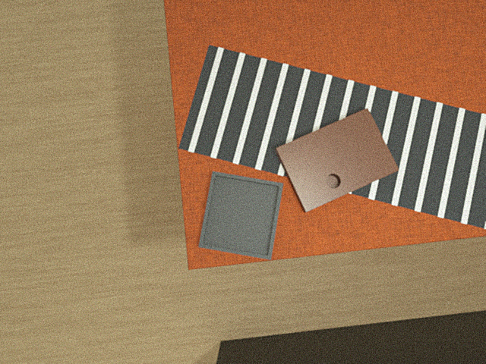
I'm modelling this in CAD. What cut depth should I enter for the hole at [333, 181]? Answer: 25 millimetres
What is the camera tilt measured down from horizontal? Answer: 83 degrees
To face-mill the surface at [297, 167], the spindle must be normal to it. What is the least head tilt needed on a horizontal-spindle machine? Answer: 90 degrees
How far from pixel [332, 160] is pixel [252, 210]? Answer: 188 millimetres
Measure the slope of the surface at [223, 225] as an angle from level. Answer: 0 degrees
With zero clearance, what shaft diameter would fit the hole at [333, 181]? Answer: 30 millimetres
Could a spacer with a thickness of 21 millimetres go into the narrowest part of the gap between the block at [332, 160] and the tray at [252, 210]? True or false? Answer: false
